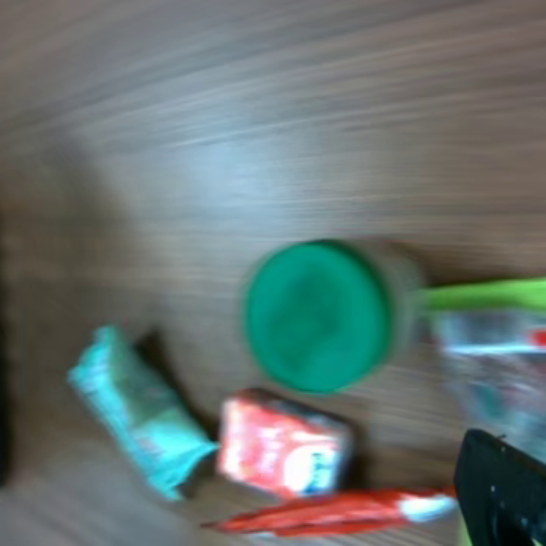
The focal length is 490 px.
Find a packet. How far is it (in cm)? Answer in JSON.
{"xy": [128, 395], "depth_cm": 33.9}
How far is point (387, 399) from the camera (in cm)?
27.9
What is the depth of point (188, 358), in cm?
35.7
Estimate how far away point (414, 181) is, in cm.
26.1
